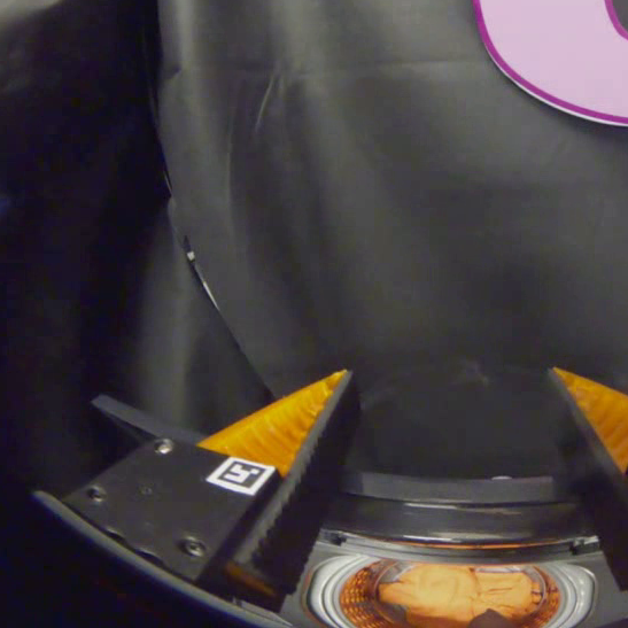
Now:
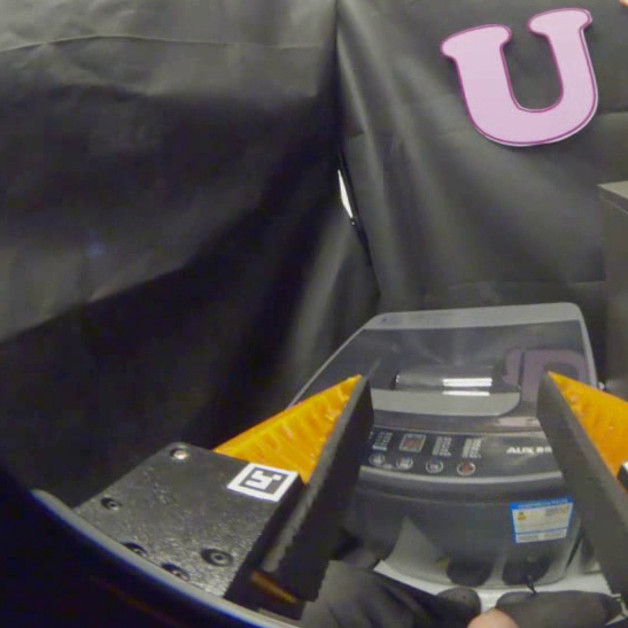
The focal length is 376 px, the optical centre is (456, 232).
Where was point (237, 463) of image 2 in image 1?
on the gripper
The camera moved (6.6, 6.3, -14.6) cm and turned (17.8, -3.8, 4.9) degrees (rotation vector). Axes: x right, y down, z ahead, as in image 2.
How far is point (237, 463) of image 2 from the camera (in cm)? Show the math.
Match in image 1: it moves with the camera, so can't triangulate
Depth by eye ≈ 6.7 cm
